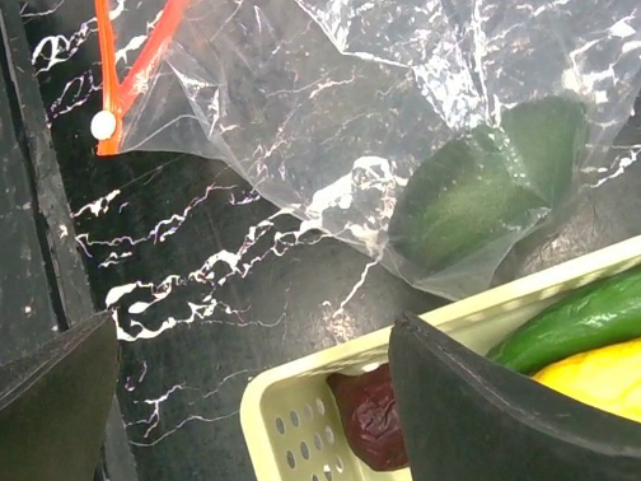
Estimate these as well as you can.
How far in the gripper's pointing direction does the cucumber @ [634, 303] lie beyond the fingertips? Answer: The cucumber @ [634, 303]: 4.4 cm.
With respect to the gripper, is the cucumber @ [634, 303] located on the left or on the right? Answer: Going by the photo, right.
